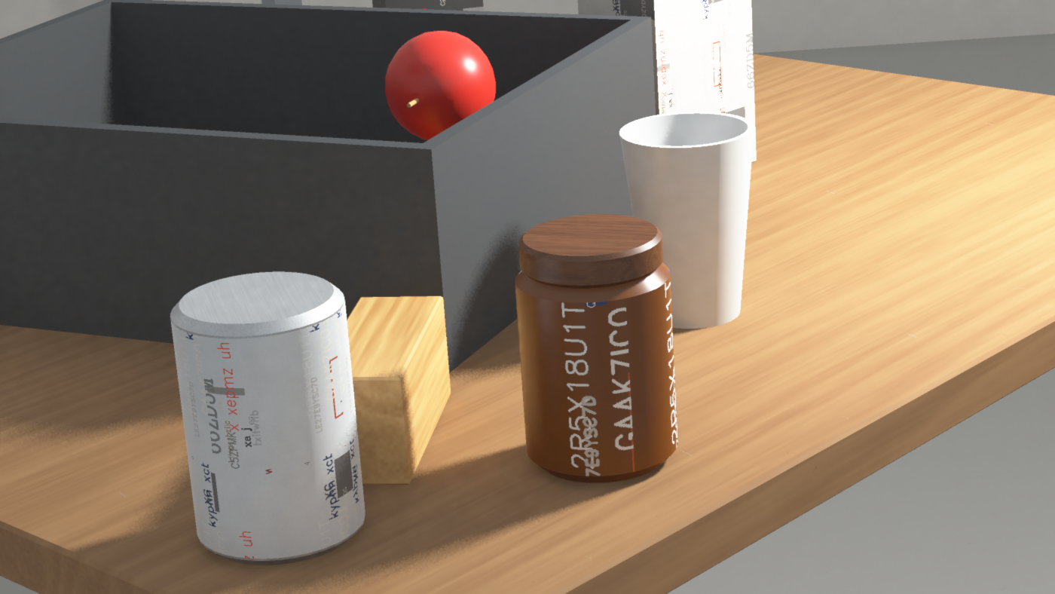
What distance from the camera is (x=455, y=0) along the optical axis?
1.64 metres

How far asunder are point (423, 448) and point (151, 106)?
0.56 metres

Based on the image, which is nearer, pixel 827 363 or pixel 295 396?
pixel 295 396

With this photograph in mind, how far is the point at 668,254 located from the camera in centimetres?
119.2

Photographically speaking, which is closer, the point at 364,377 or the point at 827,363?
the point at 364,377

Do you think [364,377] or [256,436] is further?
[364,377]

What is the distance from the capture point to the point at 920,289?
4.079 feet

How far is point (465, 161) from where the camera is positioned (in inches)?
45.86

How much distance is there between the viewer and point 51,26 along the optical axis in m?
1.48

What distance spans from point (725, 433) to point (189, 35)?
601mm

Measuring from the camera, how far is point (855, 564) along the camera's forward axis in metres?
2.51

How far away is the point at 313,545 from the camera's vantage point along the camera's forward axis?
964 mm

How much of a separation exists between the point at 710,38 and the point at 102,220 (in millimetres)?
426

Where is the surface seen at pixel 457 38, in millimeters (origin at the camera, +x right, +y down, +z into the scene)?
(-40, -147, 1285)

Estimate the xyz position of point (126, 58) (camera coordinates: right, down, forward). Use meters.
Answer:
(-0.275, -0.163, 1.546)

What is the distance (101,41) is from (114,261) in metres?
0.34

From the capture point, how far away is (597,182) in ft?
4.36
